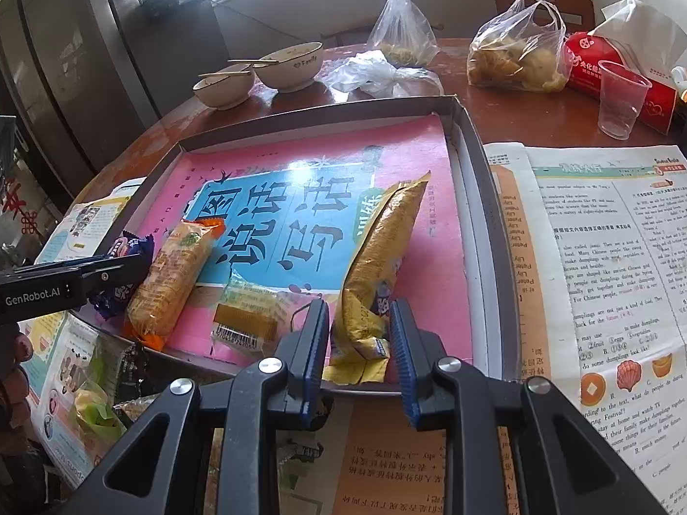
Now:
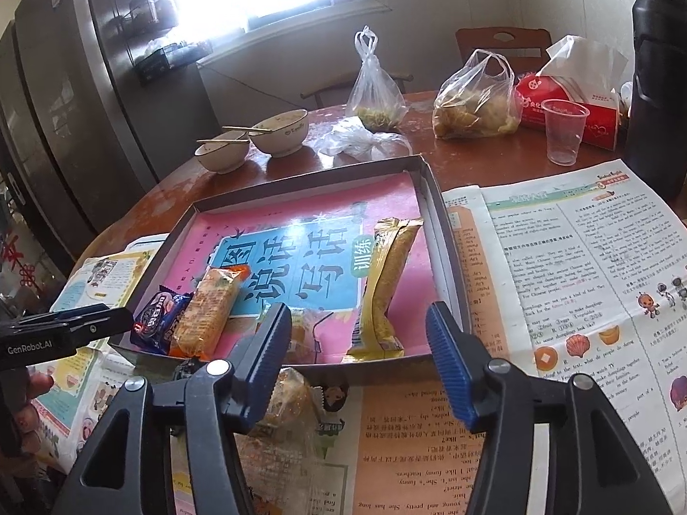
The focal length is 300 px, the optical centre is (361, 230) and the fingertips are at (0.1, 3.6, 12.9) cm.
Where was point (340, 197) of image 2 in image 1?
[350, 139]
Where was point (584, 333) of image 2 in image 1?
[638, 359]
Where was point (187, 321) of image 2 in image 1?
[144, 291]
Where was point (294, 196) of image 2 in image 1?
[295, 135]
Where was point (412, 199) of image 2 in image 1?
[441, 148]
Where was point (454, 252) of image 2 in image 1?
[500, 225]
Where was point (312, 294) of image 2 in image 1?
[299, 264]
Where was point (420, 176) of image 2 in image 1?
[453, 122]
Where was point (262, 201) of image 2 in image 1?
[257, 139]
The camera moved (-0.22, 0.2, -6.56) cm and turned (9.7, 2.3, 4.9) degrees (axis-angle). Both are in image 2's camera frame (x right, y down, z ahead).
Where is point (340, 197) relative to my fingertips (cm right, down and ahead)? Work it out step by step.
Match in image 1: (350, 139)
Lens distortion: small
Without the rotation = (350, 139) rotated by (-9.7, -2.3, -4.9) degrees = (333, 194)
Disparity in x = 333 - 340 = -7 px, too small to triangulate
Depth ≈ 33.4 cm
Right of the camera = (x - centre x) × depth / focal length = (340 - 361) × 33.4 / 300 = -2.3 cm
Down from the camera = (y - centre y) × depth / focal length = (197 - 230) × 33.4 / 300 = -3.7 cm
From the fingertips = (right, down, depth) - fingertips = (-2.3, -3.7, 33.4) - (0.1, 3.6, 12.9) = (-2.4, -7.3, 20.5) cm
Between the fingers? no
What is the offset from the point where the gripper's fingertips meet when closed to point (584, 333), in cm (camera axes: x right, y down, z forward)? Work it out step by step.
Match in image 1: (638, 359)
Lens distortion: too large to triangulate
Depth ≈ 15.9 cm
Right of the camera ≈ 15.9 cm
Down from the camera ≈ 7.3 cm
From the fingertips = (right, down, depth) - fingertips = (15.9, 7.3, 15.9) - (0.1, 3.6, 12.9) = (15.8, 3.7, 3.0) cm
Between the fingers? no
